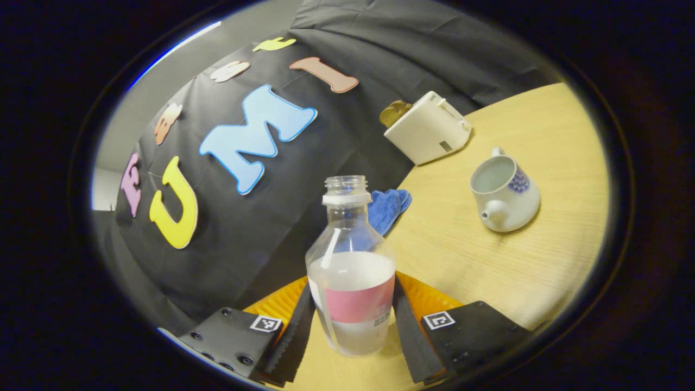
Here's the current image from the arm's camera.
**What's the depth to pixel column 427, row 266? [inches] Round it.**
9

**What's the distance to pixel column 426, row 195 from the camera position? [inches] Round it.**
15

**Pixel column 474, row 163 and pixel column 409, row 125: which of them is farther from the lens?**
pixel column 409, row 125

**dist pixel column 427, row 173 to pixel column 480, row 212? [inches] Round it.**
13

**Which object, pixel column 427, row 173 or pixel column 480, row 212, has more distance to the camera?**
pixel column 427, row 173

**Calculate the distance from pixel column 427, row 266 to pixel column 273, row 95. [inches] Round it.**
28

